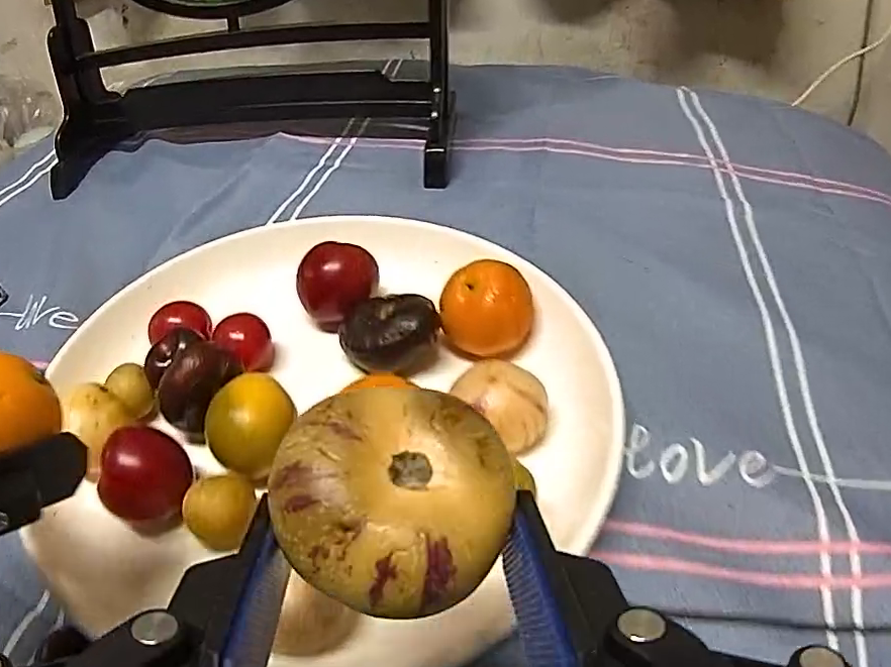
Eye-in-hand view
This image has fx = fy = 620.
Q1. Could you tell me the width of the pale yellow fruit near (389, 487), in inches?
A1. Approx. 1.7 in

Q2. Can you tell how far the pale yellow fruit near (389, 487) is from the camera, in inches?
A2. Approx. 3.9 in

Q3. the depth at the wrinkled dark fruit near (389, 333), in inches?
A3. Approx. 10.7 in

